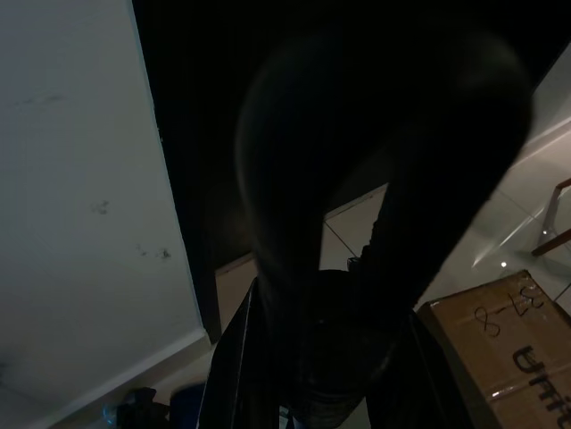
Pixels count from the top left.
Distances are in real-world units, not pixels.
the spot at (x=147, y=82) → the spot at (x=248, y=307) length	9.5 inches
direct distance the spot at (x=509, y=395)–the spot at (x=103, y=17)	24.1 inches
nearest pick (the spot at (x=432, y=384), the spot at (x=147, y=82))	The spot at (x=432, y=384)
farther of the spot at (x=509, y=395) and the spot at (x=248, y=307)	The spot at (x=509, y=395)
depth to the spot at (x=103, y=17)	8.7 inches
3D dist the spot at (x=432, y=384) to the spot at (x=553, y=360)	23.5 inches
the spot at (x=553, y=360) depth from viewpoint	20.2 inches
